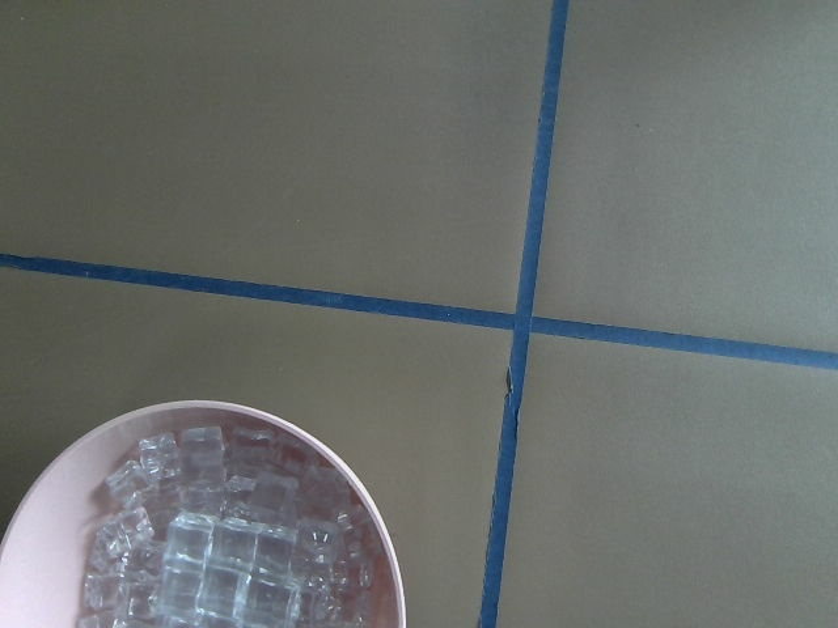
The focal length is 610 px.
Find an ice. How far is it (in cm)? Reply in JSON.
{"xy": [159, 450], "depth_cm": 33.3}
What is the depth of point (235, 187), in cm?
40.5
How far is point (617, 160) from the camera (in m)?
0.387
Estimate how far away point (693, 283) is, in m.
0.376
